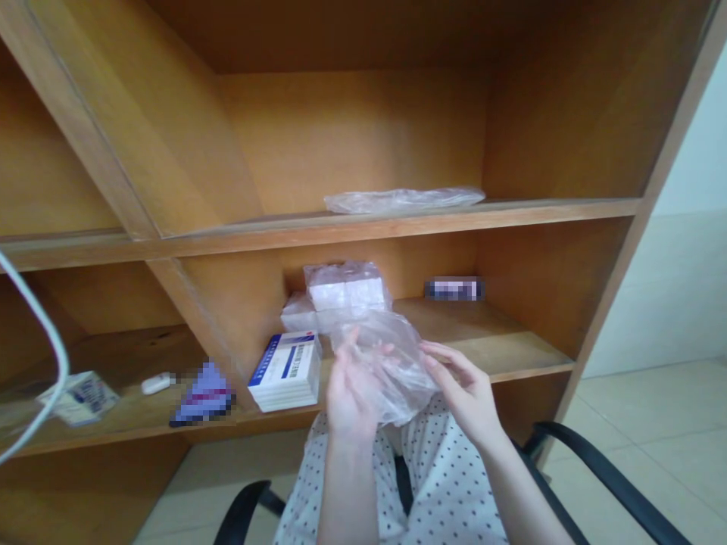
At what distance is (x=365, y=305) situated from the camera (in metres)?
0.535

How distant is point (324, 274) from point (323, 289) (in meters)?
0.050

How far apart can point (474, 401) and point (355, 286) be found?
330 mm

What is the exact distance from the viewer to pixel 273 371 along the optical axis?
0.367 m

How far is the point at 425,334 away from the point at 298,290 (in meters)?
0.346

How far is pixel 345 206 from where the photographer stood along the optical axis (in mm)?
354

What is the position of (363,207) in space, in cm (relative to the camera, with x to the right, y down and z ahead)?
(0.1, -12.2, 35.2)

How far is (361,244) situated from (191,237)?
1.409 ft

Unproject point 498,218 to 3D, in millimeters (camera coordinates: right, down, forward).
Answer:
(145, -77, 258)

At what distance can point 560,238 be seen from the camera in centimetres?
38.0

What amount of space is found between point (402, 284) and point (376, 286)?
0.192m

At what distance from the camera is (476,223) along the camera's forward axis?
25.8cm

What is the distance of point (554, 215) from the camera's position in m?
0.266

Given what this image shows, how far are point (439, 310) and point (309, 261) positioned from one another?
1.228ft

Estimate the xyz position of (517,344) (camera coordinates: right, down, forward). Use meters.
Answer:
(0.291, 0.180, 0.444)

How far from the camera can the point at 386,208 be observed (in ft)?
1.176

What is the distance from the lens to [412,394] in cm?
28.5

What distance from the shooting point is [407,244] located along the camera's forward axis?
636 millimetres
